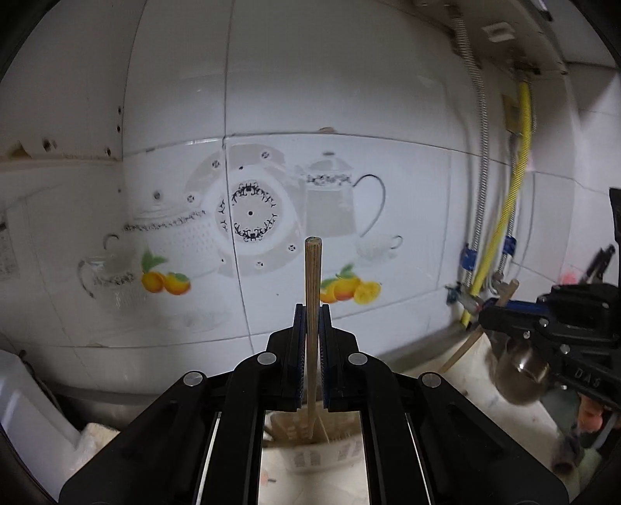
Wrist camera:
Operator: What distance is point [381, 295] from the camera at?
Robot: 13.2 in
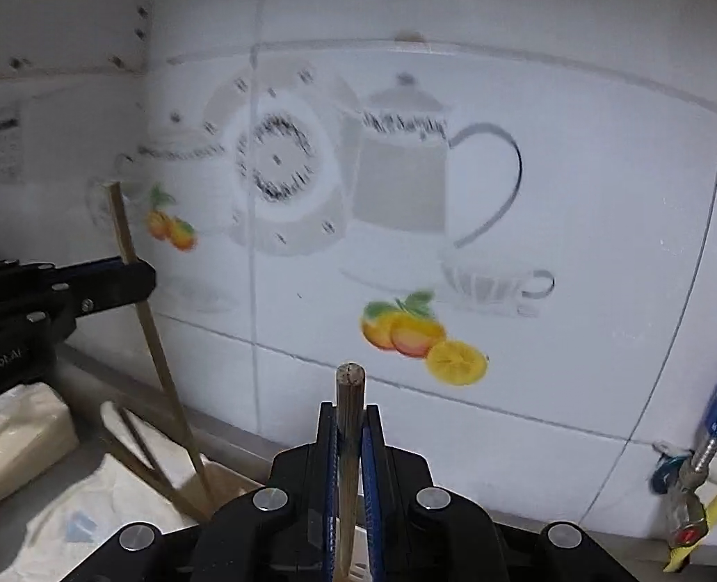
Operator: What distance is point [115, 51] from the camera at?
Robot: 10.4 in
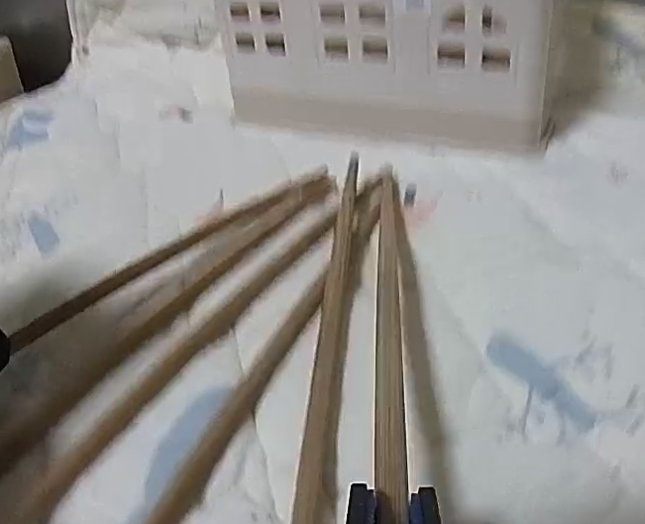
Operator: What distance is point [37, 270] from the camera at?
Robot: 10.2 in
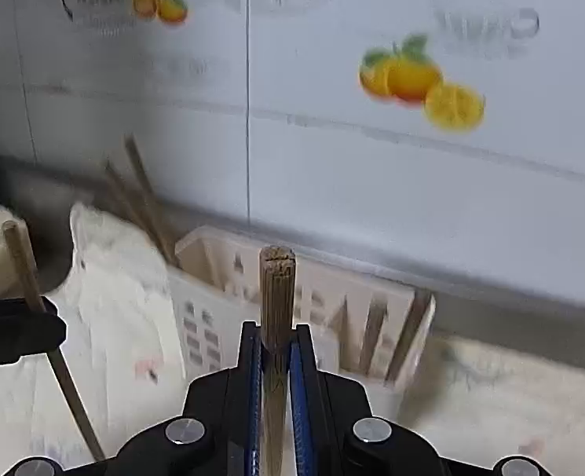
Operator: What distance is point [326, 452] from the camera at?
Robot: 2.9 in
